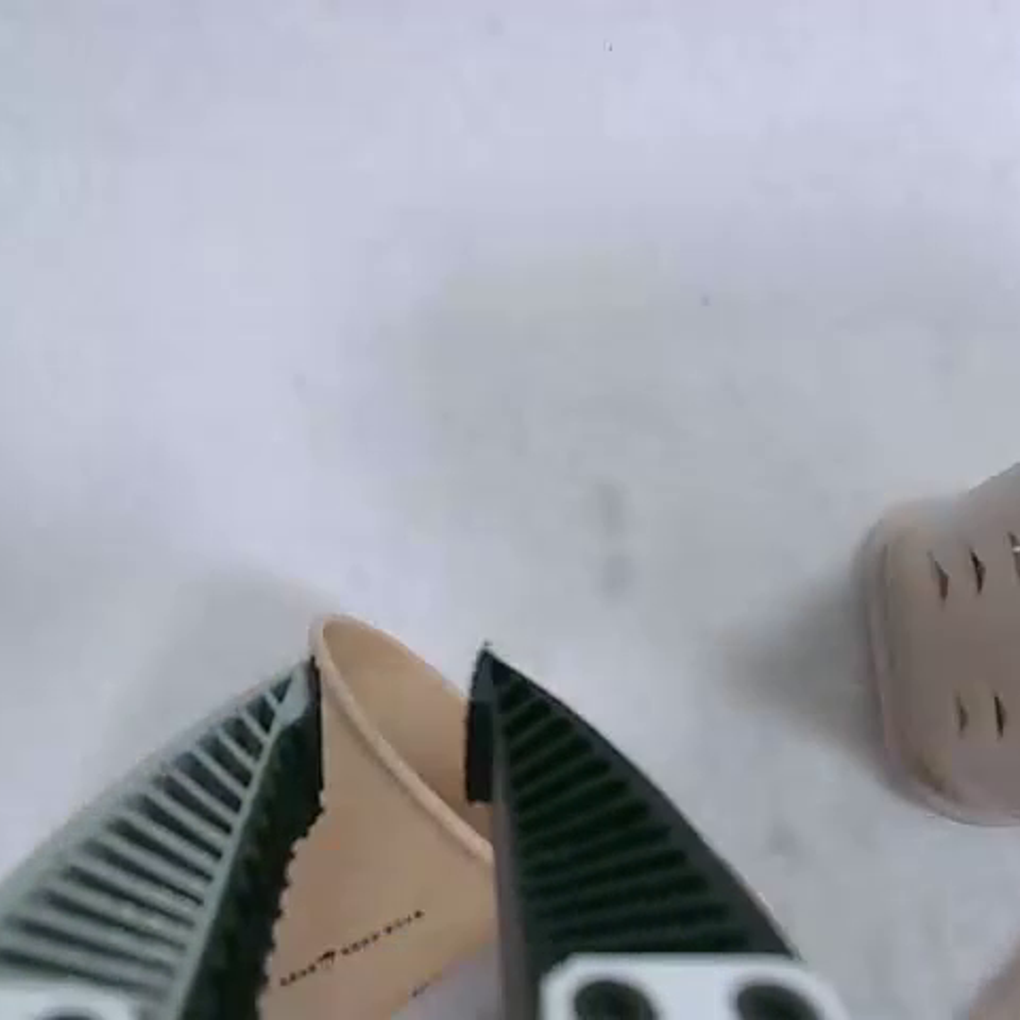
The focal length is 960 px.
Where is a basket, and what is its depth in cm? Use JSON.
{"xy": [970, 638], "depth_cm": 18.6}
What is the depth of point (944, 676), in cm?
19.5
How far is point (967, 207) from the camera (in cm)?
23.4
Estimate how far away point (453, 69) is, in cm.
25.6
